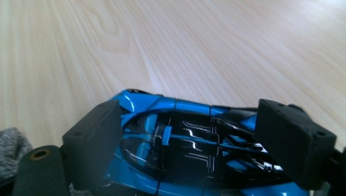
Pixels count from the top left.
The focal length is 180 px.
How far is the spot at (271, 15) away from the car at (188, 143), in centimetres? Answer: Approximately 19.5 centimetres.
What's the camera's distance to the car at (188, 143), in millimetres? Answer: About 99 millimetres from the camera.
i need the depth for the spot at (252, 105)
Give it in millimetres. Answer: About 148 millimetres.
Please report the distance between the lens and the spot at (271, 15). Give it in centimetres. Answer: Depth: 20.6 centimetres.
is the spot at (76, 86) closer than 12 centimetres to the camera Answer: No
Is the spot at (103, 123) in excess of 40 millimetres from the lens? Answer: Yes
